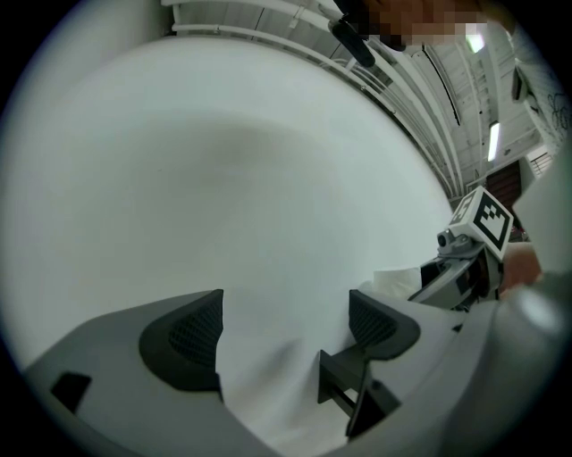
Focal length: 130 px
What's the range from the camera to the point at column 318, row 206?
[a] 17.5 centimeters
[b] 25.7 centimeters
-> a
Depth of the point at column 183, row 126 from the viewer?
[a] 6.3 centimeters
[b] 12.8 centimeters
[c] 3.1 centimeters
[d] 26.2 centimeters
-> b
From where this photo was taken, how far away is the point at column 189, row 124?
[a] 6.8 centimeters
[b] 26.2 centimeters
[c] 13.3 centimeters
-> c
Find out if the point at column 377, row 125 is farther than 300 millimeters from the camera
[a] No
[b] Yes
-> b
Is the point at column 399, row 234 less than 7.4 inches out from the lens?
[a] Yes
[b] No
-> b
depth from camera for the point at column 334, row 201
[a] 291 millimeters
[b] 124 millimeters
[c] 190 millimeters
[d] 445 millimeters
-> c
